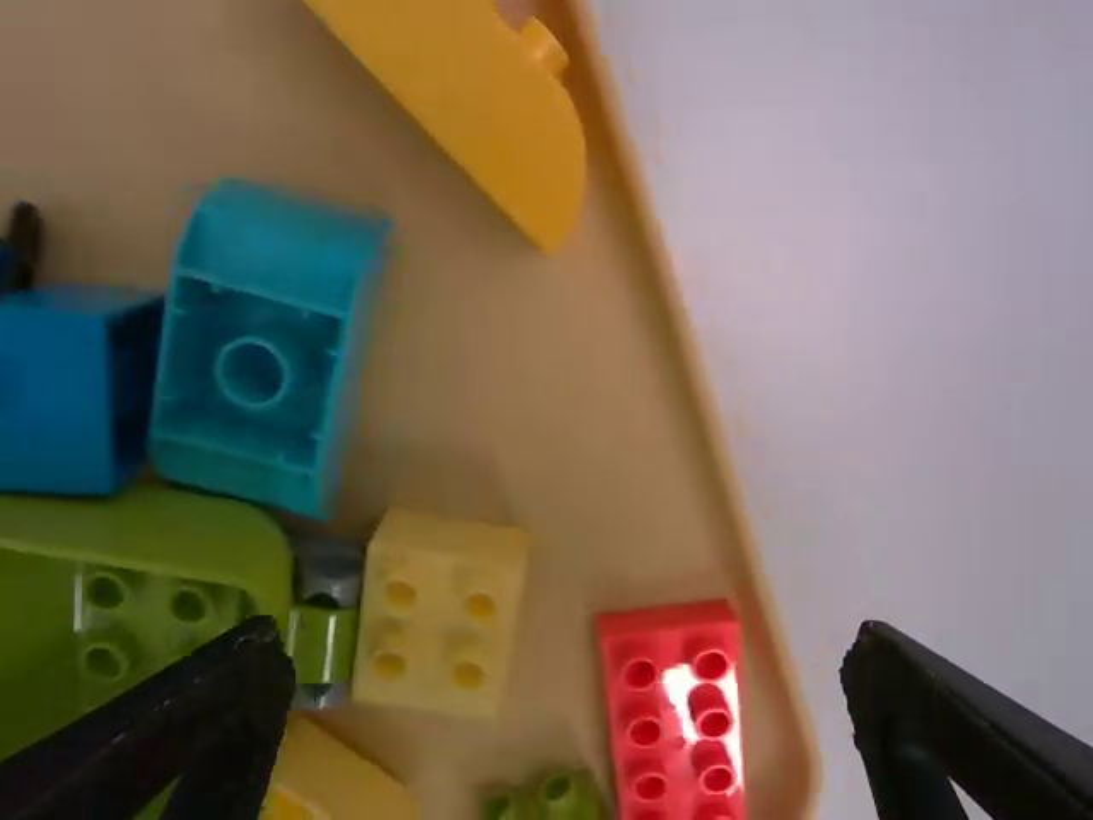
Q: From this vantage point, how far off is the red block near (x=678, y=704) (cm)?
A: I'd say 15.8 centimetres.
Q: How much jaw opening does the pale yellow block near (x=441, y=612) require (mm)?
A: About 32 millimetres across.
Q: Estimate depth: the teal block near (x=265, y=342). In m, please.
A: Looks like 0.119 metres.
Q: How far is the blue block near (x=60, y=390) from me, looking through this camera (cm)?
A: Roughly 11.0 centimetres from the viewpoint.
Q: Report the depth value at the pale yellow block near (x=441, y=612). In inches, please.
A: Looks like 5.4 inches.
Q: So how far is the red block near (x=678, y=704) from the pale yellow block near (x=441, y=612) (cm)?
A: Around 6.3 centimetres.
